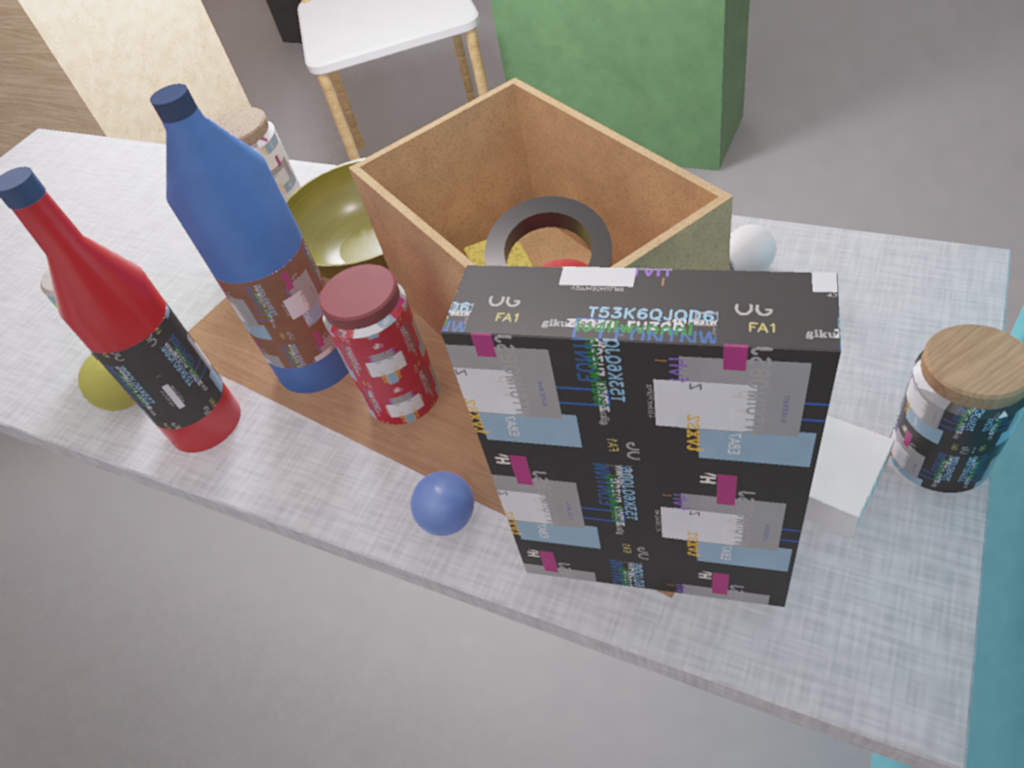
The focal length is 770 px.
As far as I can tell, the bottle at (125, 323) is 0.64 m from the camera.
The estimated distance from the box at (651, 418) to the bottle at (125, 323) is 0.46 m.
The range from the camera to the spot at pixel (570, 587) is 0.61 m.
